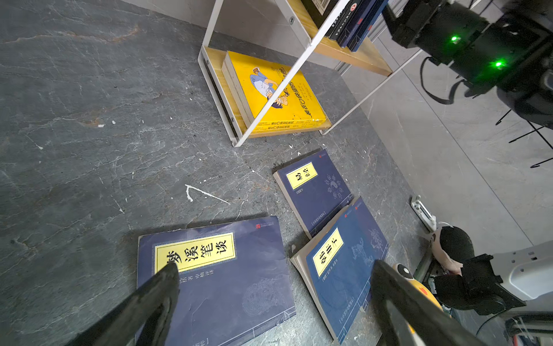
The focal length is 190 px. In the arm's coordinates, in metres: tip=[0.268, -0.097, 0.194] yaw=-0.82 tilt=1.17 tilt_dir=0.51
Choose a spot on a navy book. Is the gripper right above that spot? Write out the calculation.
Navy book: pixel (342, 257)
Where the gripper would land: (197, 300)
Offset right in the picture: about 0.240 m
Offset up in the picture: about 0.066 m
Picture right, in the arm's axes = (cos(yaw), sin(yaw)) = (cos(-0.82), sin(-0.82)) = (0.682, -0.731)
Picture up, in the arm's axes = (-sin(yaw), cos(yaw)) = (0.731, 0.682)
Move = offset right * picture right + offset up * picture up = 0.240 * (0.682, -0.731) + 0.066 * (0.731, 0.682) = (0.212, -0.130) m
New position = tip + move = (0.268, -0.097) + (0.212, -0.130) = (0.480, -0.227) m
Distance to move = sqrt(0.212^2 + (-0.130)^2) = 0.249 m
Lined up (within 0.02 m)? 0.249 >= 0.02, so no
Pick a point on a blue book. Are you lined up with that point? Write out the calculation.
Blue book: pixel (312, 184)
Where the gripper would land: (197, 300)
Offset right in the picture: about 0.193 m
Offset up in the picture: about 0.198 m
Picture right, in the arm's axes = (cos(yaw), sin(yaw)) = (cos(-0.82), sin(-0.82)) = (0.682, -0.731)
Picture up, in the arm's axes = (-sin(yaw), cos(yaw)) = (0.731, 0.682)
Move = offset right * picture right + offset up * picture up = 0.193 * (0.682, -0.731) + 0.198 * (0.731, 0.682) = (0.276, -0.006) m
New position = tip + move = (0.268, -0.097) + (0.276, -0.006) = (0.544, -0.103) m
Distance to move = sqrt(0.276^2 + (-0.006)^2) = 0.276 m
Lined up (within 0.02 m)? 0.276 >= 0.02, so no
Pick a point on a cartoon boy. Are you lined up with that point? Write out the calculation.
Cartoon boy: pixel (265, 85)
Where the gripper would land: (197, 300)
Offset right in the picture: about 0.043 m
Offset up in the picture: about 0.326 m
Picture right, in the arm's axes = (cos(yaw), sin(yaw)) = (cos(-0.82), sin(-0.82)) = (0.682, -0.731)
Picture up, in the arm's axes = (-sin(yaw), cos(yaw)) = (0.731, 0.682)
Move = offset right * picture right + offset up * picture up = 0.043 * (0.682, -0.731) + 0.326 * (0.731, 0.682) = (0.268, 0.191) m
New position = tip + move = (0.268, -0.097) + (0.268, 0.191) = (0.536, 0.094) m
Distance to move = sqrt(0.268^2 + 0.191^2) = 0.329 m
Lined up (within 0.02 m)? 0.329 >= 0.02, so no
